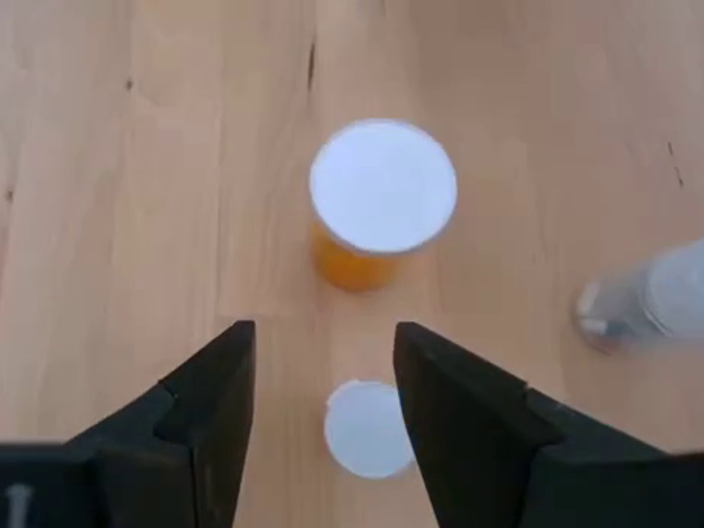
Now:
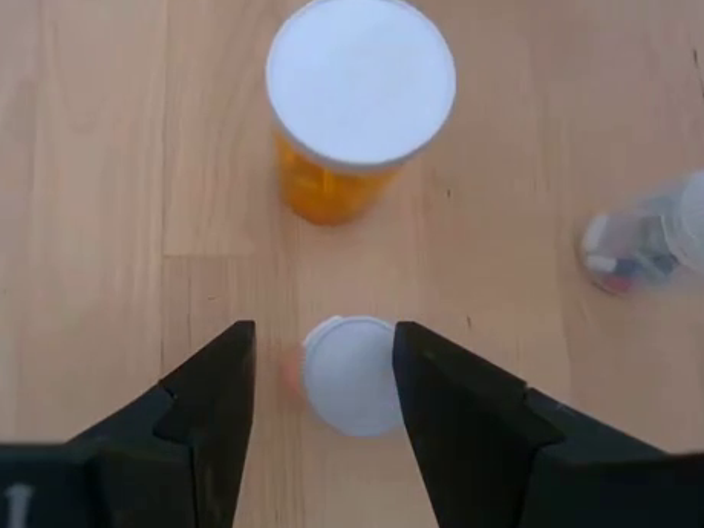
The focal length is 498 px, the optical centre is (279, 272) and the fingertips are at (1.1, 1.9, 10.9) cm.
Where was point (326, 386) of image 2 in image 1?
[344, 432]
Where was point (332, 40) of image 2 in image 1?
[362, 158]
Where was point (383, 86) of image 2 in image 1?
[399, 194]
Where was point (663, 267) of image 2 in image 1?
[644, 329]
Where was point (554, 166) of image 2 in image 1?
[550, 243]
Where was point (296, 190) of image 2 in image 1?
[329, 267]
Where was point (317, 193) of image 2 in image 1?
[347, 271]
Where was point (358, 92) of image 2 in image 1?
[380, 198]
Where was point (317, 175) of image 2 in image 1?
[347, 257]
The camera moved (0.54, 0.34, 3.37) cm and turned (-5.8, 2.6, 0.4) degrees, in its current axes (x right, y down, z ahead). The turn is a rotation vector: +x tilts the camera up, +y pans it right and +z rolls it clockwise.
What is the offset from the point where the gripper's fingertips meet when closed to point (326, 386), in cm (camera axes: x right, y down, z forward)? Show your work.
Match in image 1: (344, 432)
Lens distortion: small
Corrected for the turn = (344, 432) rotated by (5.8, -2.6, -0.4) degrees = (321, 377)
Disparity in y = 377 - 386 = -9 px, too small to triangulate
Depth ≈ 15.4 cm
Right of the camera = (x - centre x) × depth / focal length = (326 - 279) × 15.4 / 498 = 1.5 cm
Down from the camera = (y - centre y) × depth / focal length = (386 - 272) × 15.4 / 498 = 3.5 cm
From the fingertips = (right, down, depth) - fingertips = (1.5, 3.5, 15.4) - (1.1, 1.9, 10.9) = (0.4, 1.6, 4.5) cm
Is that point where the fingertips would close? no
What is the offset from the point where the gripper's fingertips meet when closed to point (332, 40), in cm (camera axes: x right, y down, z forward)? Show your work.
Match in image 1: (362, 158)
Lens distortion: small
Corrected for the turn = (362, 158) rotated by (5.8, -2.6, -0.4) degrees = (340, 104)
Disparity in y = 104 - 40 = 64 px
Pixels from centre = 104 - 272 = -168 px
Depth = (focal length × move down - pixels from centre × move ahead) / disparity = (498 × 0.34 - (-168) × 3.37) / 64 = (169.32 - (-566.16)) / 64 = 735.48 / 64 = 11.5 cm
Right of the camera = (x - centre x) × depth / focal length = (332 - 279) × 11.5 / 498 = 1.2 cm
Down from the camera = (y - centre y) × depth / focal length = (40 - 272) × 11.5 / 498 = -5.4 cm
From the fingertips = (right, down, depth) - fingertips = (1.2, -5.4, 11.5) - (1.1, 1.9, 10.9) = (0.1, -7.3, 0.6) cm
Is that point where the fingertips would close? no
